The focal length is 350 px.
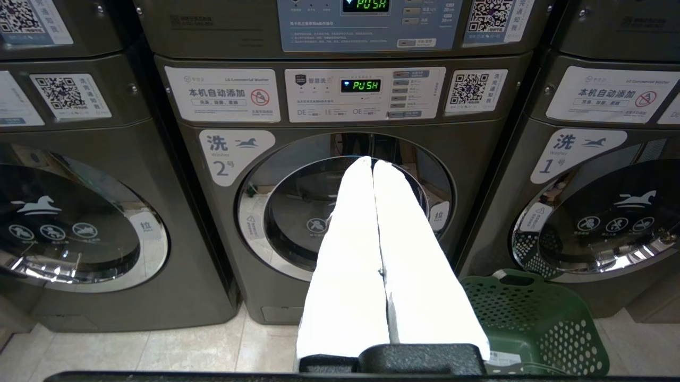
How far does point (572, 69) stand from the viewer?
2.030ft

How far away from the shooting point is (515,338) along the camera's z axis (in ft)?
4.034

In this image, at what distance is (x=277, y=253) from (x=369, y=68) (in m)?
0.554

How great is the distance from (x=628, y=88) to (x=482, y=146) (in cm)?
26.3

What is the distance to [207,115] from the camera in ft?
2.126

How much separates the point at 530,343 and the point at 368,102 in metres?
1.076

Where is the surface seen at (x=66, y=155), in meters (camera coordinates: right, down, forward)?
(-0.549, -0.080, 0.695)

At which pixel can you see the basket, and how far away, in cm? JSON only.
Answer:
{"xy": [531, 319], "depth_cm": 117.3}

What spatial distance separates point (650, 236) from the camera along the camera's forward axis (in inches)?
38.08

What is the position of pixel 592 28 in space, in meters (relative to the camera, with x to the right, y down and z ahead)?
(0.409, -0.273, 0.570)

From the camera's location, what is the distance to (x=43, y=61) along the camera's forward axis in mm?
566

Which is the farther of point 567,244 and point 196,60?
point 567,244

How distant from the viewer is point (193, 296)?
43.99 inches

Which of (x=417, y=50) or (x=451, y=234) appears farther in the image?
(x=451, y=234)

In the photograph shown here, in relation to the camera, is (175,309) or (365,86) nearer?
(365,86)

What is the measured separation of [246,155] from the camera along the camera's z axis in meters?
0.718

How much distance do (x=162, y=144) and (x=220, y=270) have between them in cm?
50.8

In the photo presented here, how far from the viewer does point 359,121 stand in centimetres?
67.1
